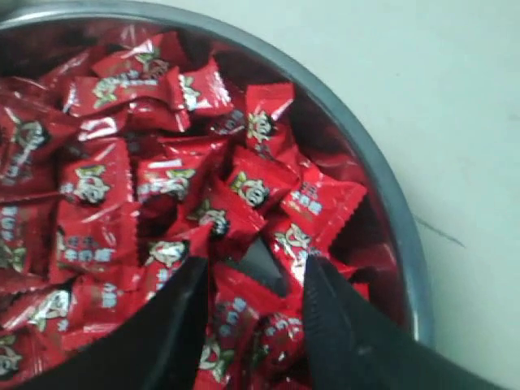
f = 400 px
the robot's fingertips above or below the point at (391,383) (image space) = above
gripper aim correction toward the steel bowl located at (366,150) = right 41 millimeters and up 30 millimeters
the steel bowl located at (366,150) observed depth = 147 millimeters
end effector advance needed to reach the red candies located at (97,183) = 34 millimeters
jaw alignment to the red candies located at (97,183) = left 57 millimeters and up 19 millimeters
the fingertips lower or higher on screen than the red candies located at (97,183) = lower
